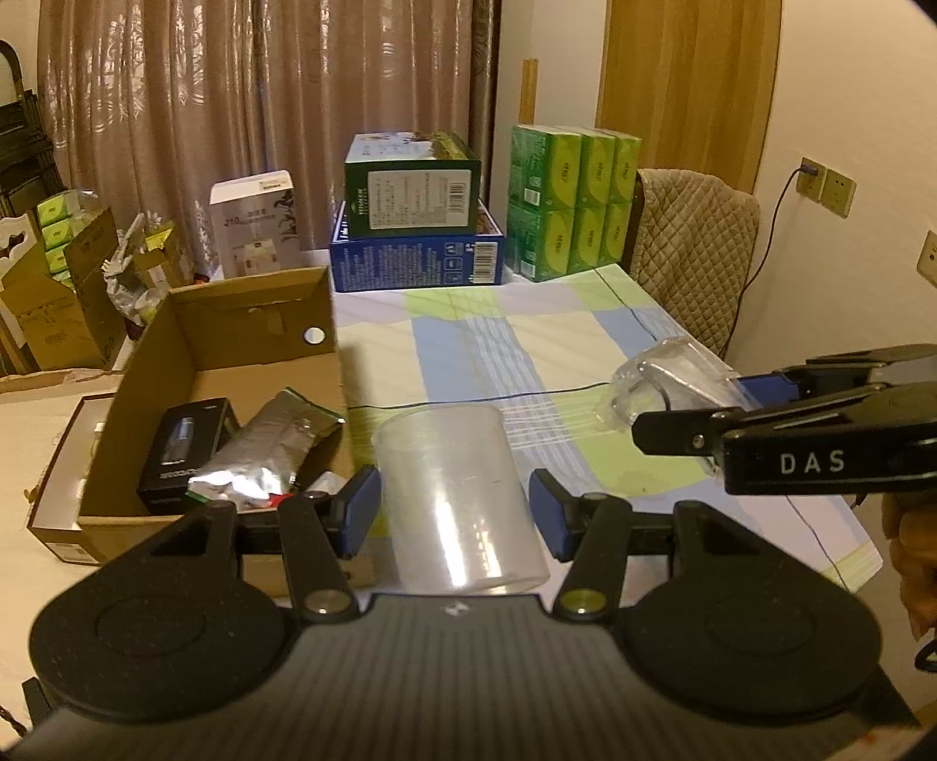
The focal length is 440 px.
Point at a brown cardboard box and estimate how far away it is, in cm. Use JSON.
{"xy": [92, 328], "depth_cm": 89.7}
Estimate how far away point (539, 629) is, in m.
0.054
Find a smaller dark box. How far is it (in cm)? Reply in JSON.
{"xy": [193, 432], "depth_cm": 37.1}
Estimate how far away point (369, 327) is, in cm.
62.0
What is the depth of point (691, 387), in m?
0.162
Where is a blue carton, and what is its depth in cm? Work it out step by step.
Pixel: (450, 257)
Opposite edges: (329, 247), (505, 246)
Size in pixels = sqrt((505 - 329)^2 + (247 - 246)^2) = 176 px
Real size: about 28.0 cm
Distance from the camera = focal length * real size / size in pixels = 440 * 28.0 / 176 = 70.0 cm
